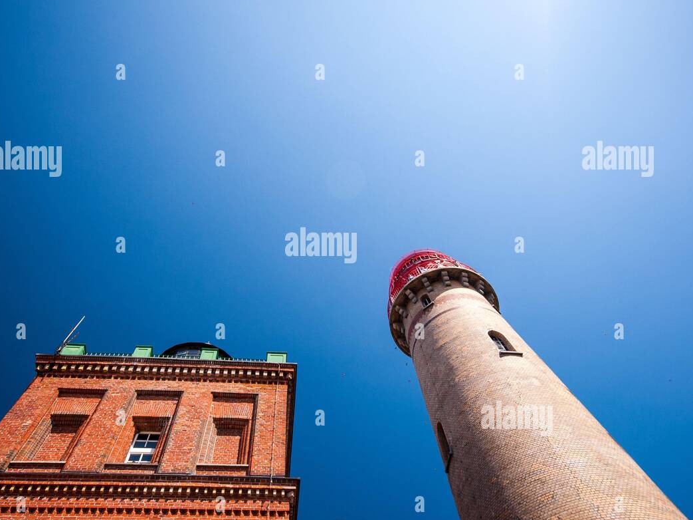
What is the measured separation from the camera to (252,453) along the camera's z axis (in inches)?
642

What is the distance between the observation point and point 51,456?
15.7m

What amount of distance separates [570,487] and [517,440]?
1.85 metres

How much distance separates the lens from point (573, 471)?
38.6 feet

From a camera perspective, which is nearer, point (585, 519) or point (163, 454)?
point (585, 519)

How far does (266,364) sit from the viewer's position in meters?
20.0

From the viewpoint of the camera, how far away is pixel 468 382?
15.7 metres

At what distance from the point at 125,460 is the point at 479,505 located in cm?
1152

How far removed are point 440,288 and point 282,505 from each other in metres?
11.2

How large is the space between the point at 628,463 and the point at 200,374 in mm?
14944

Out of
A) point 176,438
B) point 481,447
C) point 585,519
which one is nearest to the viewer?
point 585,519

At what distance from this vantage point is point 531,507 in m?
11.4

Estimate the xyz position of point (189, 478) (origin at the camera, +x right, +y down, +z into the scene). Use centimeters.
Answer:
(-480, 669, 1425)

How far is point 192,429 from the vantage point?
55.4 ft

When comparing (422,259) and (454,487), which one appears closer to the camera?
(454,487)

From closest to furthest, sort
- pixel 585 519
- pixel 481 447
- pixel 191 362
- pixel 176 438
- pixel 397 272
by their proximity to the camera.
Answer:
pixel 585 519 < pixel 481 447 < pixel 176 438 < pixel 191 362 < pixel 397 272

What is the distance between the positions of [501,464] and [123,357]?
14939mm

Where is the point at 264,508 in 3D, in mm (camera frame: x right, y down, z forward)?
(-2428, 7373, 13912)

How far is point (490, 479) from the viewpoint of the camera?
42.4 feet

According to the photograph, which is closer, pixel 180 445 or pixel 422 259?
pixel 180 445

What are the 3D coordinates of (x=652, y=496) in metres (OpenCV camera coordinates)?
(7.21, 5.60, 11.58)

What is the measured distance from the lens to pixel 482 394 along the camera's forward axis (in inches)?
584

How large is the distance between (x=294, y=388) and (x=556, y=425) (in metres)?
10.4
